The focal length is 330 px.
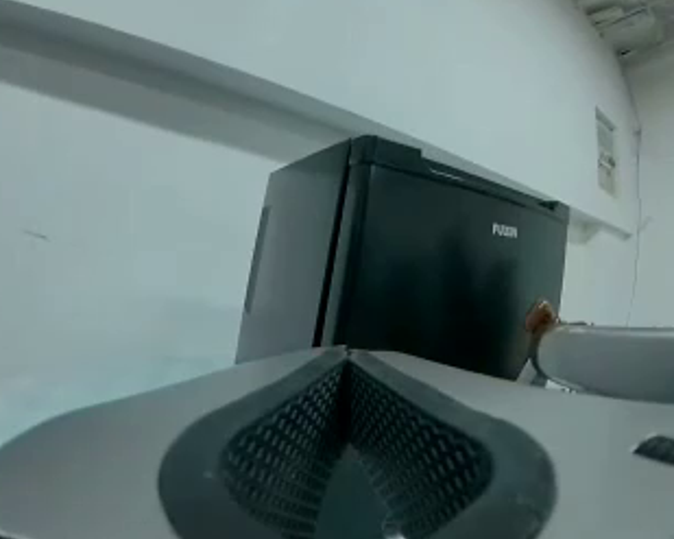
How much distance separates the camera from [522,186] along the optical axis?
1.209 m

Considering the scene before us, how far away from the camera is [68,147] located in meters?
0.633

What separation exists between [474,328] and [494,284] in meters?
0.057

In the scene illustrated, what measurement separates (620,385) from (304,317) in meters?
0.299

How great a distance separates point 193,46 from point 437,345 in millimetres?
756

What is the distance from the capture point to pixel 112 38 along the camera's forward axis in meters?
0.545

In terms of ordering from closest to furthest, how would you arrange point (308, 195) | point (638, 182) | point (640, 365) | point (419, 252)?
1. point (640, 365)
2. point (419, 252)
3. point (308, 195)
4. point (638, 182)

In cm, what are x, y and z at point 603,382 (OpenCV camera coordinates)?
(9.0, 4.4, 9.7)

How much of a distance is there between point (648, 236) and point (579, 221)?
99.1 cm

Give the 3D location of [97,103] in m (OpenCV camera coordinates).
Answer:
(-0.600, -0.370, 0.639)

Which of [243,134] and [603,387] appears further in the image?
[243,134]

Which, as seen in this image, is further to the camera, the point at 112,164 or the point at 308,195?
the point at 112,164

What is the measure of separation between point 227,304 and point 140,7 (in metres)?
0.755

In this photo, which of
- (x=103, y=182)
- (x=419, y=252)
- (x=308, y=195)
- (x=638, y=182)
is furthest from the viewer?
(x=638, y=182)

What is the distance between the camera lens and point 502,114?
1.103 m

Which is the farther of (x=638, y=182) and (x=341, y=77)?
(x=638, y=182)

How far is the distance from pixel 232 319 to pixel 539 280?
28.60 inches

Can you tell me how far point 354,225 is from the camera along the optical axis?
298mm

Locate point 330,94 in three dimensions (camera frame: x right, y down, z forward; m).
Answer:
(-0.020, -0.446, 0.765)

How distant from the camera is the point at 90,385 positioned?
74.0cm

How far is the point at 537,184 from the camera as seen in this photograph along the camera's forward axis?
1256 millimetres

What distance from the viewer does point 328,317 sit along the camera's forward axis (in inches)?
12.46

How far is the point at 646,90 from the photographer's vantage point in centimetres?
180.5
